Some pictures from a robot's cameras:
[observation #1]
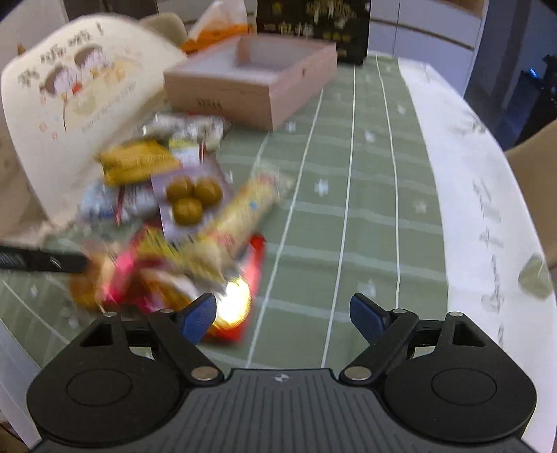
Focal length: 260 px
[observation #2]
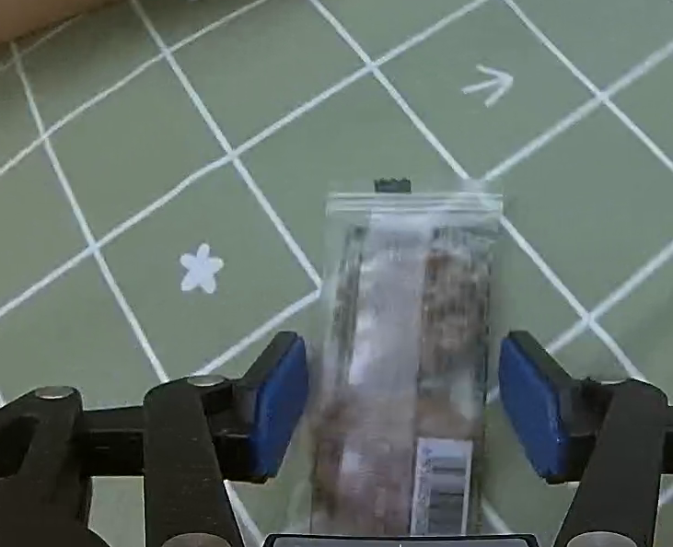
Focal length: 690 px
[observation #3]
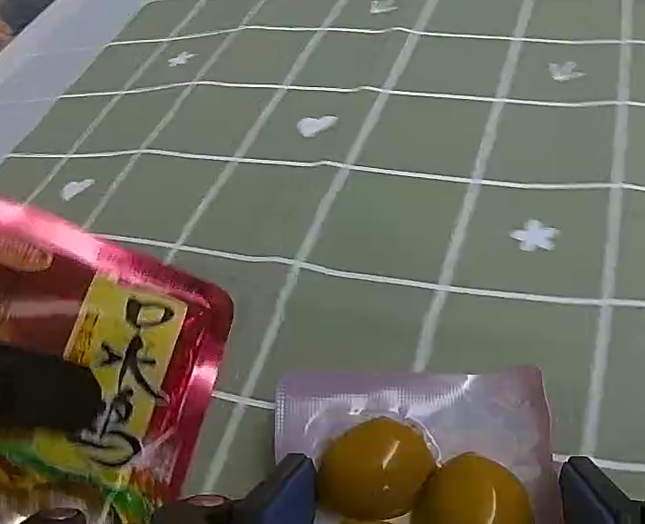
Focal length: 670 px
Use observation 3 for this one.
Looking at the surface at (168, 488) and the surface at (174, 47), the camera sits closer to the surface at (168, 488).
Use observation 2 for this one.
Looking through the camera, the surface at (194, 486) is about 3.1 in away.
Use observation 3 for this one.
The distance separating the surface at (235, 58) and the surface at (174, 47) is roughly 2.0 in.
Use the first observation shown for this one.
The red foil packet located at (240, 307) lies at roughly 6.9 in from the camera.
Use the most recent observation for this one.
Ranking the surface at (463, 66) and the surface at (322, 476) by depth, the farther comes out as the surface at (463, 66).
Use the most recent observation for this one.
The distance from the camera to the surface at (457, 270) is 8.4 in.
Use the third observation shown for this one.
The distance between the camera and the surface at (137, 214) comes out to 10.5 in.
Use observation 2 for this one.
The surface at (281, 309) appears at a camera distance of 7.3 in.
